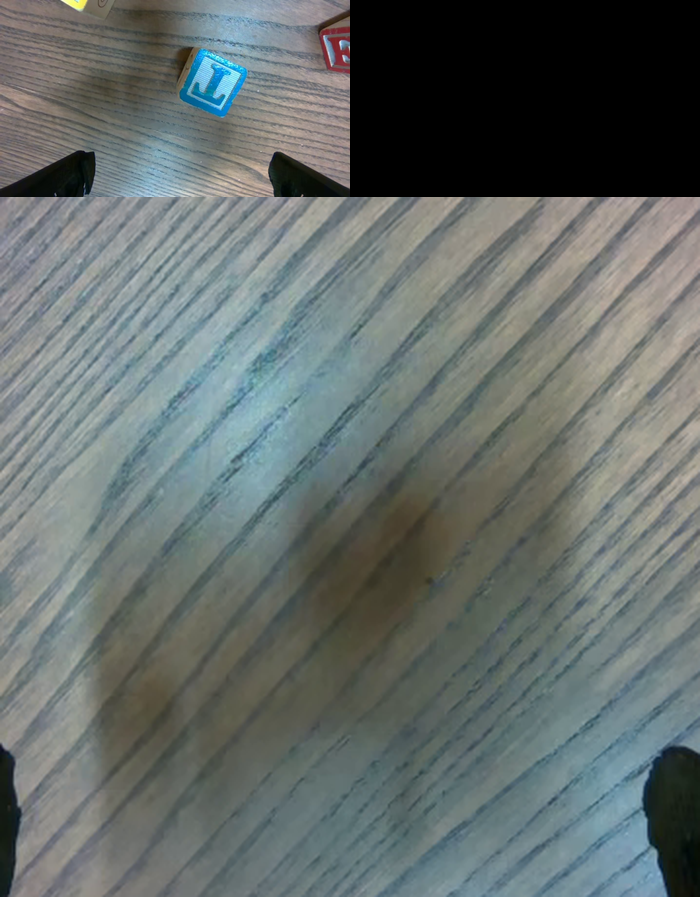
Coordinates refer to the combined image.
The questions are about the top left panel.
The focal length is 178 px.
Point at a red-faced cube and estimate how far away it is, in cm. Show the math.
Location: (336, 49)
Endpoints: (334, 23), (334, 71)
Span in pixels = 71 - 23 = 48 px
Real span ≈ 3.0 cm
Distance = focal length × real span / span in pixels = 178 × 3.0 / 48 = 11.1 cm
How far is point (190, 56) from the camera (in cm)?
11.4
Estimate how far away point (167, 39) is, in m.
0.117
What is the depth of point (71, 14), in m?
0.112
